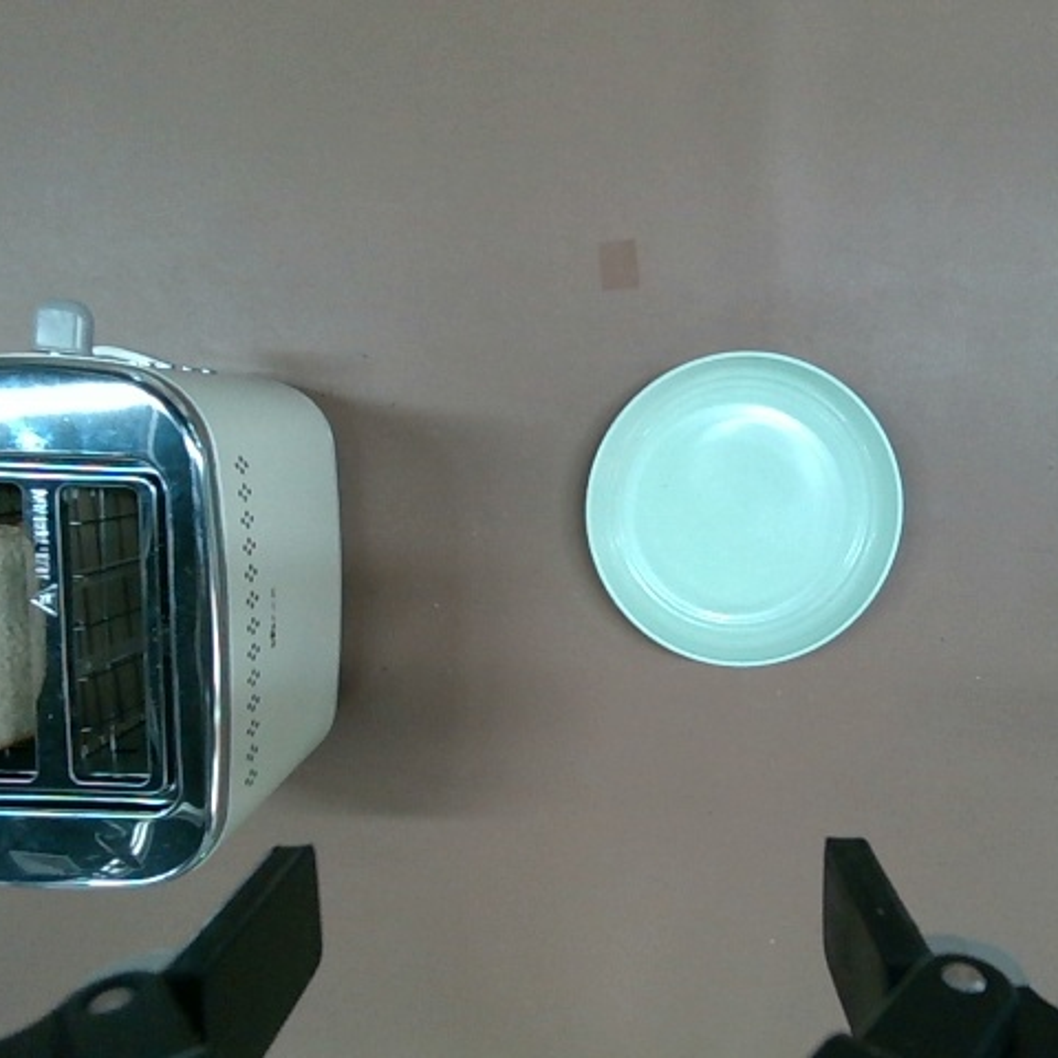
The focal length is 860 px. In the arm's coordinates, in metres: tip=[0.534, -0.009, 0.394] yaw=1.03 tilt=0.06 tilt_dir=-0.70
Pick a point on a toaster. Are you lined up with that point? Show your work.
Toaster: at (170, 490)
Where the gripper would land: (620, 548)
Gap right in the image: about -0.194 m
Gap up in the image: about 0.055 m
Image right, in the arm's axes = (cos(yaw), sin(yaw)) = (cos(1.03), sin(1.03)) = (0.515, 0.857)
Image up, in the arm's axes = (-sin(yaw), cos(yaw)) = (-0.857, 0.515)
Move = gap right * image right + gap up * image up = -0.194 * (0.515, 0.857) + 0.055 * (-0.857, 0.515) = (-0.147, -0.138) m
New position = tip + move = (0.534, -0.009) + (-0.147, -0.138) = (0.387, -0.147) m
Length of the move = sqrt((-0.147)^2 + (-0.138)^2) = 0.202 m
Lined up (within 0.02 m)? 0.202 >= 0.02, so no
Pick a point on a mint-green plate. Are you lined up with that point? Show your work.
Mint-green plate: at (743, 501)
Where the gripper would land: (620, 548)
Gap right in the image: about 0.080 m
Gap up in the image: about 0.028 m
Image right, in the arm's axes = (cos(yaw), sin(yaw)) = (cos(1.03), sin(1.03)) = (0.515, 0.857)
Image up, in the arm's axes = (-sin(yaw), cos(yaw)) = (-0.857, 0.515)
Move = gap right * image right + gap up * image up = 0.080 * (0.515, 0.857) + 0.028 * (-0.857, 0.515) = (0.017, 0.083) m
New position = tip + move = (0.534, -0.009) + (0.017, 0.083) = (0.551, 0.074) m
Length of the move = sqrt(0.017^2 + 0.083^2) = 0.085 m
Lined up (within 0.02 m)? 0.085 >= 0.02, so no
